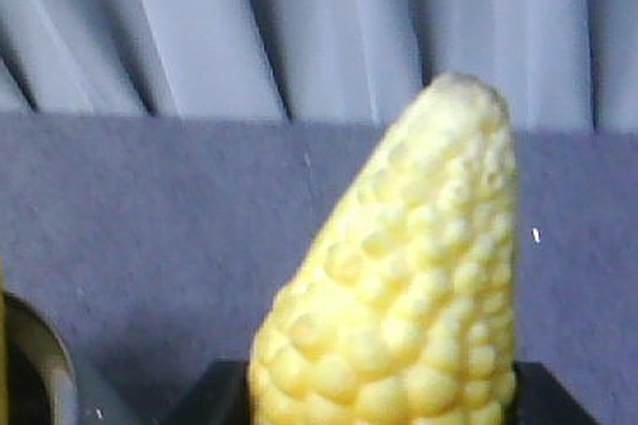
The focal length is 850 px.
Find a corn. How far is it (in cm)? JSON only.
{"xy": [378, 377], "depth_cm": 10.0}
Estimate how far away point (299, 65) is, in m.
0.68
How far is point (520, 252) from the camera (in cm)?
60.1
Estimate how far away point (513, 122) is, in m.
0.67
